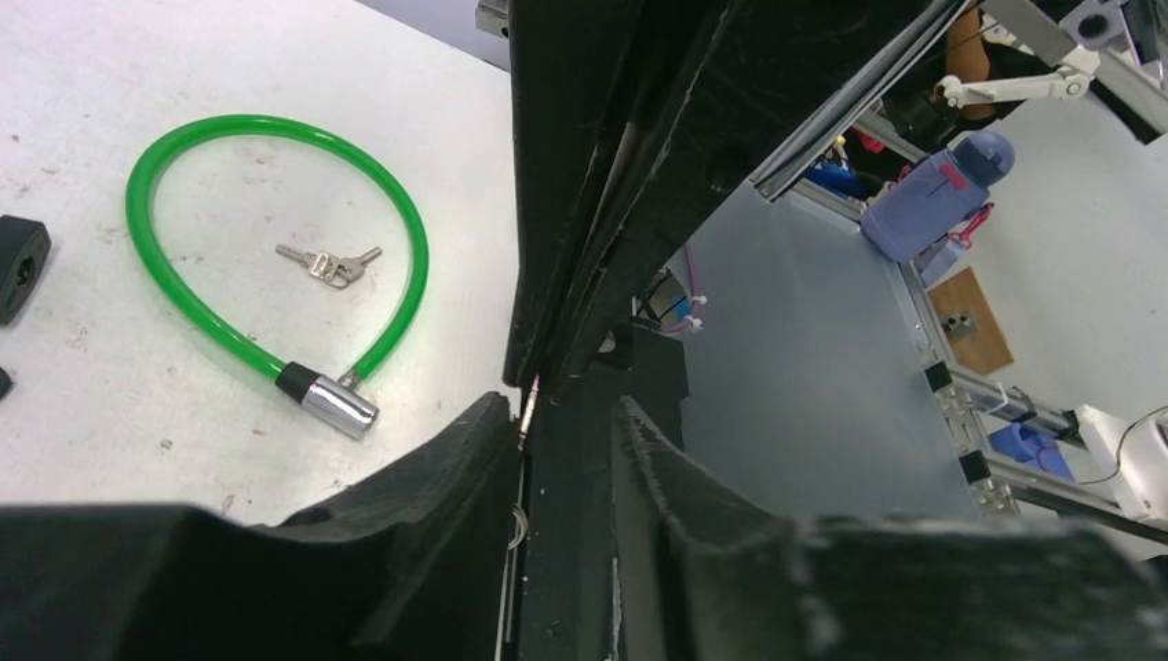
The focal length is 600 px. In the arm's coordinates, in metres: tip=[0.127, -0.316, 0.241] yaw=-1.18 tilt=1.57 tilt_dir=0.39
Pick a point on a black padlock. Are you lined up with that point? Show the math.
Black padlock: at (26, 241)
Spot straight below the gripper: (560, 405)
Error right in the picture ≈ -0.214 m
Error up in the picture ≈ 0.144 m
Picture right, in the arm's axes = (cos(yaw), sin(yaw)) = (cos(-1.18), sin(-1.18)) = (0.381, -0.925)
Picture up, in the arm's axes = (-sin(yaw), cos(yaw)) = (0.925, 0.381)
Move = error right × picture right + error up × picture up = -0.214 × (0.381, -0.925) + 0.144 × (0.925, 0.381) = (0.052, 0.253) m
Target = tip + move = (0.127, -0.316) + (0.052, 0.253) = (0.179, -0.063) m
Distance to move = √(0.052² + 0.253²) = 0.258 m
Lined up (within 0.02 m)? 0.258 ≥ 0.02, so no
